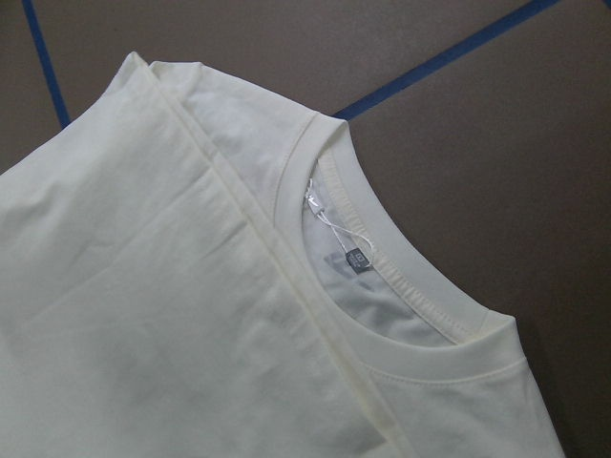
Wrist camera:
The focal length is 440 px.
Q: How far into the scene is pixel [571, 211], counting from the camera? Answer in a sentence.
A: The distance between the lens and pixel [571, 211] is 26.5 centimetres.
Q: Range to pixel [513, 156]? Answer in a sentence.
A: In this image, the depth of pixel [513, 156] is roughly 28.1 centimetres.
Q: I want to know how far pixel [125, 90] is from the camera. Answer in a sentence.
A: Measured from the camera, pixel [125, 90] is 37.8 centimetres away.
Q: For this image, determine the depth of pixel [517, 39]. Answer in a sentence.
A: Along the camera's viewing axis, pixel [517, 39] is 29.6 centimetres out.
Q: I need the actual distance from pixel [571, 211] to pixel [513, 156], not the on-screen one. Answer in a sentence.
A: Going straight from pixel [571, 211] to pixel [513, 156] covers 4.8 centimetres.
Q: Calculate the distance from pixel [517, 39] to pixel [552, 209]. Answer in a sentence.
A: From pixel [517, 39] to pixel [552, 209] it is 11.9 centimetres.
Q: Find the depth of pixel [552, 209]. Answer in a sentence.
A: The z-distance from the camera to pixel [552, 209] is 26.8 centimetres.
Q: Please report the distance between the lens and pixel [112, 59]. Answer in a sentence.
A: Along the camera's viewing axis, pixel [112, 59] is 39.3 centimetres out.
